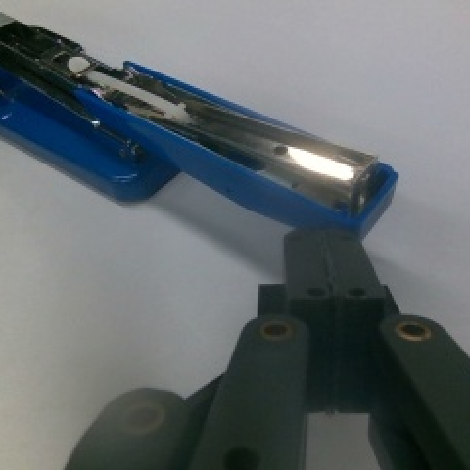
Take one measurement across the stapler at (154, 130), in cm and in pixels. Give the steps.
True size ≈ 4.6 cm
Edge pixels: (126, 200), (174, 82)
Apparent size = √((174 - 126)² + (200 - 82)²) = 127 px
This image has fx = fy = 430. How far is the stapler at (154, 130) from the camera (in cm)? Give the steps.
Depth = focal length × true size / apparent size = 430 × 4.6 / 127 = 15.6 cm
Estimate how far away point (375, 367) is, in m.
0.071
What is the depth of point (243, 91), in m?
0.201
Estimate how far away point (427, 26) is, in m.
0.233
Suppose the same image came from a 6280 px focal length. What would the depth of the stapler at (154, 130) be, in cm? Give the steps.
Depth = focal length × true size / apparent size = 6280 × 4.6 / 127 = 227.5 cm
